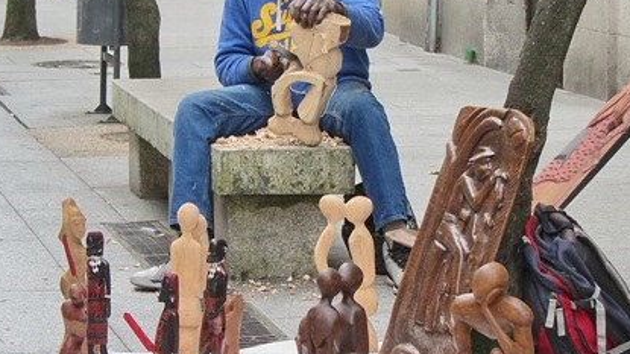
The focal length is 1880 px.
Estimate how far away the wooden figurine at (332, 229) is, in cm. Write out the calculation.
Opposite edges: (326, 194), (328, 268)
Real span ~ 25.2 cm
Span in pixels = sqrt((328 - 326)**2 + (268 - 194)**2) = 74 px
Depth = focal length * real span / span in pixels = 1880 * 25.2 / 74 = 640.2 cm
